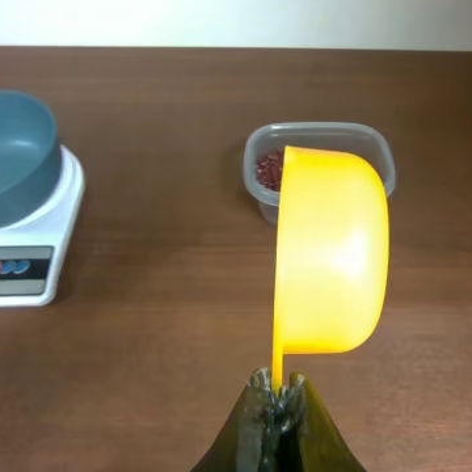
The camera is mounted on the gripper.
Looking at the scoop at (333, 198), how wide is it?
Approximately 2.7 cm.
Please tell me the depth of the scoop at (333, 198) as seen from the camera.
Approximately 10.8 cm.
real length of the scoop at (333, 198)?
Approximately 5.4 cm.
